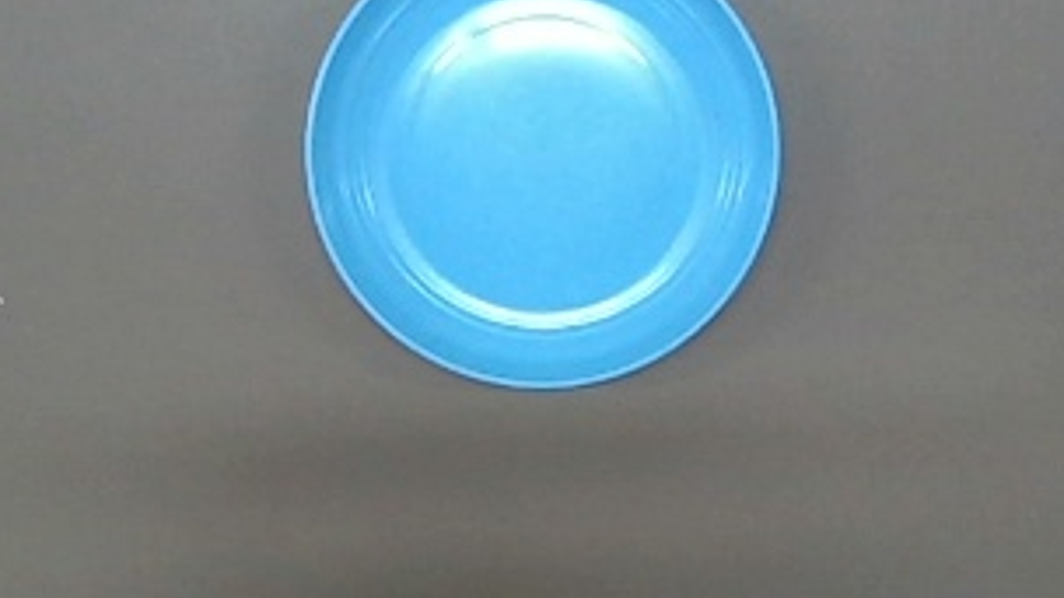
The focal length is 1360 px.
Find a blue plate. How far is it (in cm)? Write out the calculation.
Position in the image: (544, 152)
Edge pixels: (306, 153), (782, 153)
Span in pixels = 782 - 306 = 476 px
Real span ≈ 19.8 cm
Depth = focal length × real span / span in pixels = 1360 × 19.8 / 476 = 56.6 cm
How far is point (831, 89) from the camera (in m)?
0.585
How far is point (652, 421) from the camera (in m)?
0.598
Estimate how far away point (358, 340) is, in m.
0.597
